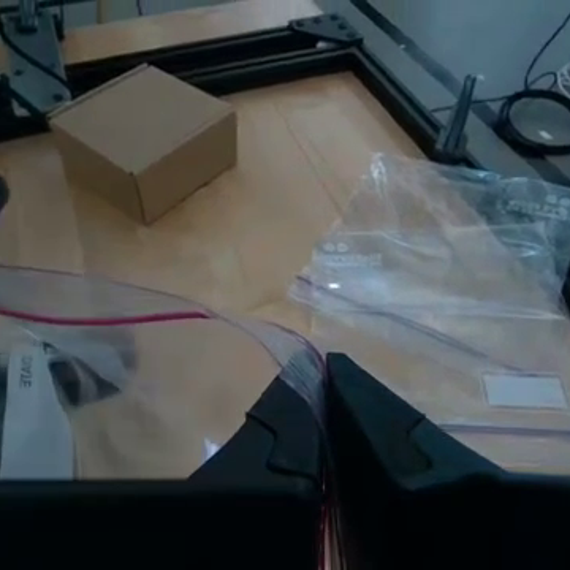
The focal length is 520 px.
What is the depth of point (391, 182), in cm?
41.8
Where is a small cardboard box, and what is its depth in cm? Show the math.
Pixel: (146, 132)
Opposite edges: (72, 182), (224, 102)
Size in pixels = √((224 − 72)² + (182 − 102)²) = 172 px
Physical size ≈ 14.0 cm
Depth = focal length × physical size / size in pixels = 520 × 14.0 / 172 = 42.3 cm
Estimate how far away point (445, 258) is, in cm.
37.1
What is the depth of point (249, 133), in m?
0.470
